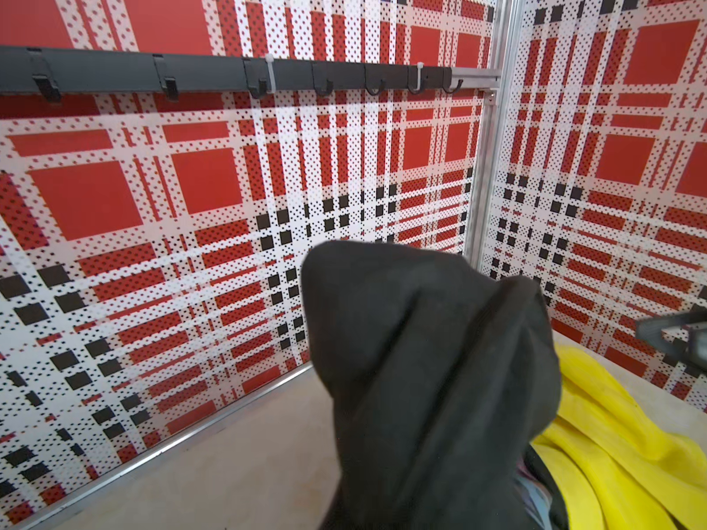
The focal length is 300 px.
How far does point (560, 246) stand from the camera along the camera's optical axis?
1.915 feet

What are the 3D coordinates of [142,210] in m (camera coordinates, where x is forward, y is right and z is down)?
(0.378, -0.244, -0.060)

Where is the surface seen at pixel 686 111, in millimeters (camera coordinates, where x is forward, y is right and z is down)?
(382, 489, -211)

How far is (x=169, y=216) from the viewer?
1.295 feet

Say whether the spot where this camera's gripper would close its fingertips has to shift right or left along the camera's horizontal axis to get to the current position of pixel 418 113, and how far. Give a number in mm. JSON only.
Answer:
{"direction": "right", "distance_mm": 111}

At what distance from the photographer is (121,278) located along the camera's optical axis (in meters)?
0.396

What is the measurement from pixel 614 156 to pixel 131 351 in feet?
2.631

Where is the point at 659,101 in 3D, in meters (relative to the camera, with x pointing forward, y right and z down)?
(0.403, 0.469, -0.234)

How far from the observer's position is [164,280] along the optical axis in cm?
42.3

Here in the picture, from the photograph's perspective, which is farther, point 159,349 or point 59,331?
point 159,349

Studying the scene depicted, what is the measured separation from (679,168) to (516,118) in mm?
284

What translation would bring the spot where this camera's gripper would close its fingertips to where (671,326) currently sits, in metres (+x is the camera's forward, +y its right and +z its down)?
(0.098, 0.222, -0.008)

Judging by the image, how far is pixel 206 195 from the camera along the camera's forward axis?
0.407m

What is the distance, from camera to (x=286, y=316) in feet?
1.852

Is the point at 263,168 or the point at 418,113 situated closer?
the point at 263,168

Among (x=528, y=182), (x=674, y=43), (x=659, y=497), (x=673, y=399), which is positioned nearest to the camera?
(x=659, y=497)

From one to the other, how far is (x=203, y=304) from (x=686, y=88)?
2.507 feet

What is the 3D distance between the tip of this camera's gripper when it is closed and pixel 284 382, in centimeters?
51.5

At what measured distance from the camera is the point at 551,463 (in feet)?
0.251

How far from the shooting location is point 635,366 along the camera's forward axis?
20.79 inches

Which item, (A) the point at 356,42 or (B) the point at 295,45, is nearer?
(B) the point at 295,45

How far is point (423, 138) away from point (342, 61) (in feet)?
0.680

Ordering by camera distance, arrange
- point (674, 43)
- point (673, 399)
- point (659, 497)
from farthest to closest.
1. point (673, 399)
2. point (674, 43)
3. point (659, 497)

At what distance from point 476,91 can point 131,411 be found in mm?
785

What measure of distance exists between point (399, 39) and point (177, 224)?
0.408 metres

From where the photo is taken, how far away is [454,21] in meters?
0.493

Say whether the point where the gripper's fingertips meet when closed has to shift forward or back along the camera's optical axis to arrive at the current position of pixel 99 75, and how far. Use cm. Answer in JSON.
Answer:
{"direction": "forward", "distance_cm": 18.9}
